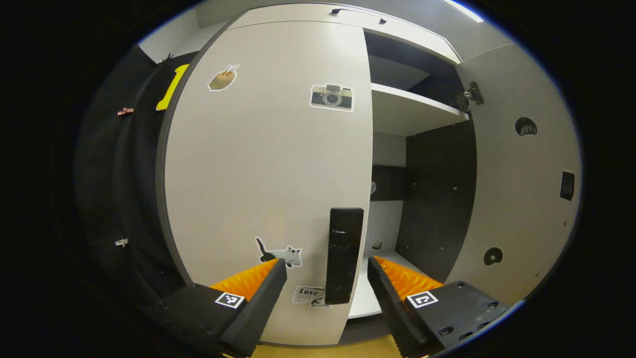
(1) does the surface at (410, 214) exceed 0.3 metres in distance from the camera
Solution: yes
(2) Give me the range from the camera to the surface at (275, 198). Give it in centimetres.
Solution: approximately 16.8 centimetres
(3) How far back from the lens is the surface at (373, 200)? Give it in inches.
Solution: approximately 19.2 inches
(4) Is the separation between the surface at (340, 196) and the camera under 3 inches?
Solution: no
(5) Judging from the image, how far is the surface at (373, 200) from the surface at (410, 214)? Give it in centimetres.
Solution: approximately 12.6 centimetres
